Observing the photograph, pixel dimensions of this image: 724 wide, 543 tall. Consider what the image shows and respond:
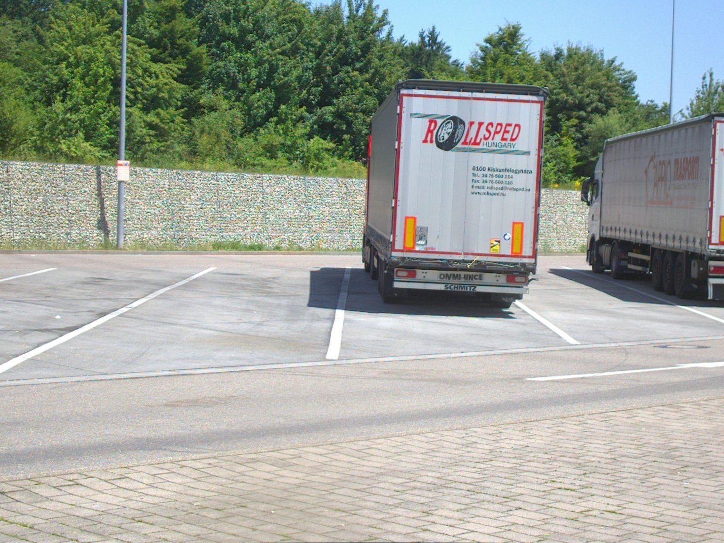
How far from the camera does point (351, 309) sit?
2713 cm

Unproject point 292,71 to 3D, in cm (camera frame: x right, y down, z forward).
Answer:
(-257, -740, 5760)

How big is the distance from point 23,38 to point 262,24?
9.24 m

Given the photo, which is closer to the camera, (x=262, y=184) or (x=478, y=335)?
(x=478, y=335)

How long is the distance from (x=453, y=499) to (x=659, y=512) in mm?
1081

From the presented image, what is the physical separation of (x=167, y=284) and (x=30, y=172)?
16.1m

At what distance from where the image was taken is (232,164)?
5350cm

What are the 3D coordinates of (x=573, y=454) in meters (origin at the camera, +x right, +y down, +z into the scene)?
(1.35, 1.16, 9.88)

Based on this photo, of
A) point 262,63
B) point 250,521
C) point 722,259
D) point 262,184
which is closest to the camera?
point 250,521

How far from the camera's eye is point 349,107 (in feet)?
195

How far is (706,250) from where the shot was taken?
33272mm

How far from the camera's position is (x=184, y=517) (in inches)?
297

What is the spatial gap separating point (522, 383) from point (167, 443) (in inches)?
240

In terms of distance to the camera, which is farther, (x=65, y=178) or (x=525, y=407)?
(x=65, y=178)

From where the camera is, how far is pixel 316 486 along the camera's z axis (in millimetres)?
8634

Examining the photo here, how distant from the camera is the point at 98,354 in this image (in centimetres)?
1823

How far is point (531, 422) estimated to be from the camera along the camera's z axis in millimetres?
12307

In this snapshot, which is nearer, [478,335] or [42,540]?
[42,540]

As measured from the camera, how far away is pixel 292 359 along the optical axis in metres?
18.8

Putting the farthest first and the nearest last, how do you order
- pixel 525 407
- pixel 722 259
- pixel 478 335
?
1. pixel 722 259
2. pixel 478 335
3. pixel 525 407

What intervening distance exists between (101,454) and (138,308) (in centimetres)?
1519

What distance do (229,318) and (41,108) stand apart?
91.1 feet

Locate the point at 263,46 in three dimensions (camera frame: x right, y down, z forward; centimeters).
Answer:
(-368, -834, 5774)
